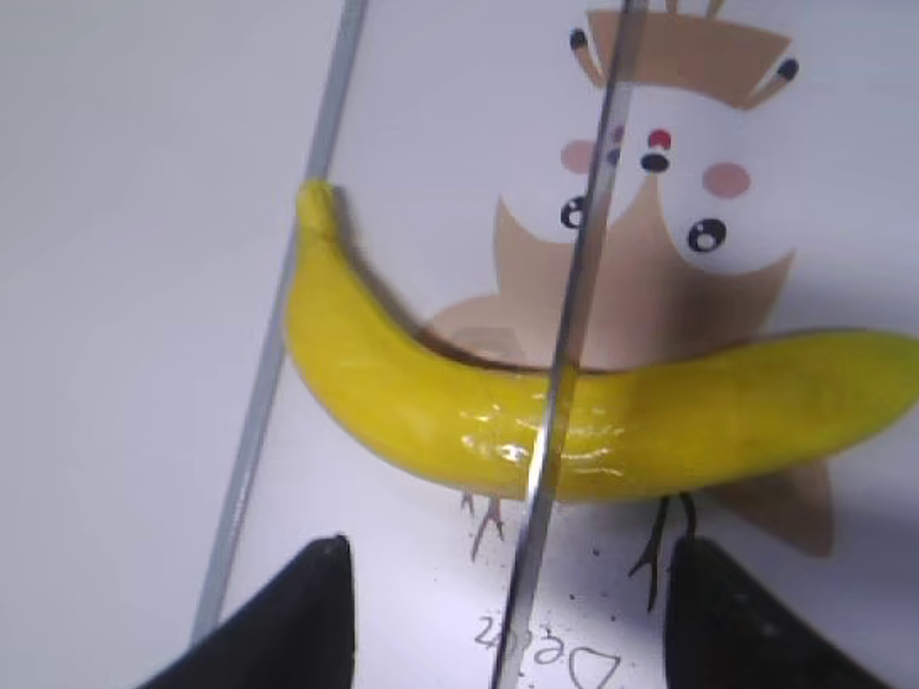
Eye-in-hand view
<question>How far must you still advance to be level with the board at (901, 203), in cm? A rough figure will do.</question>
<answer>15</answer>
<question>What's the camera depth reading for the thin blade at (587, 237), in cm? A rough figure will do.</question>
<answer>27</answer>
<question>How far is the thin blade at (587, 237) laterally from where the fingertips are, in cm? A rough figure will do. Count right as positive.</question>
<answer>3</answer>
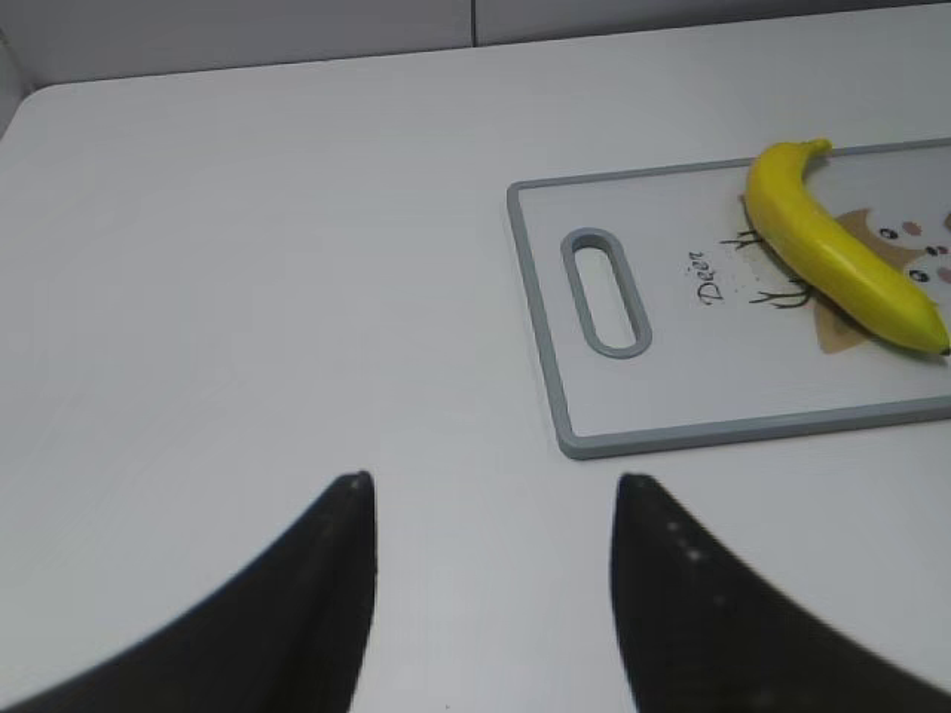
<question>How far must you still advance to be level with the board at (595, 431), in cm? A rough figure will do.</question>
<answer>24</answer>
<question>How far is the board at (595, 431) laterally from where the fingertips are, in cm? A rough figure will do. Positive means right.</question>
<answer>6</answer>
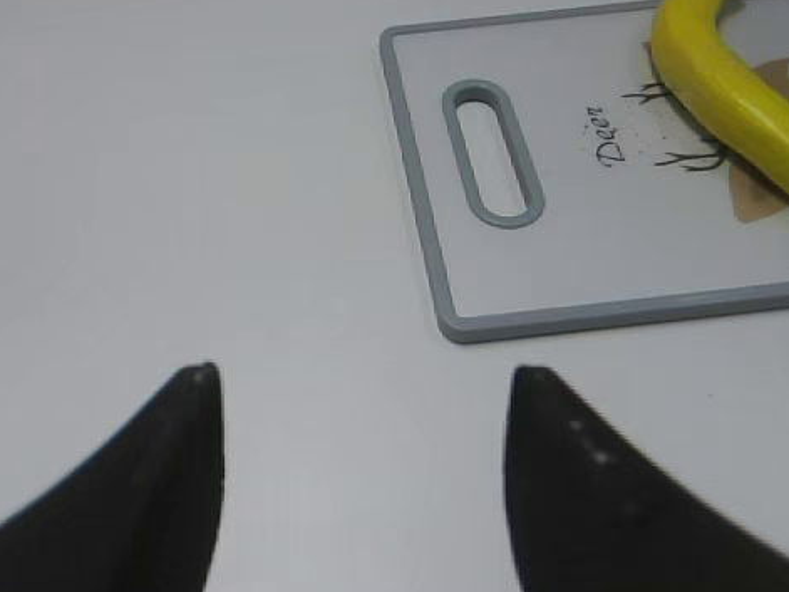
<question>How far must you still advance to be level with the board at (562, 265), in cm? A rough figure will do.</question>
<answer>26</answer>
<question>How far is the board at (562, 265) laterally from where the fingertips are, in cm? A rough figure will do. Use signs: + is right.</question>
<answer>10</answer>
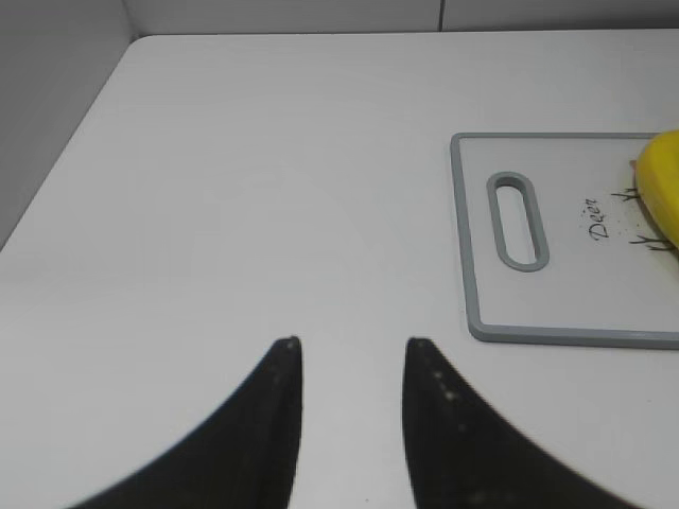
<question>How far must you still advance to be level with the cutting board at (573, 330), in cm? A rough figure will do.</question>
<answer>22</answer>
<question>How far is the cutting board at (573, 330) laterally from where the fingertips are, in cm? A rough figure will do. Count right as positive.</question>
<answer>16</answer>
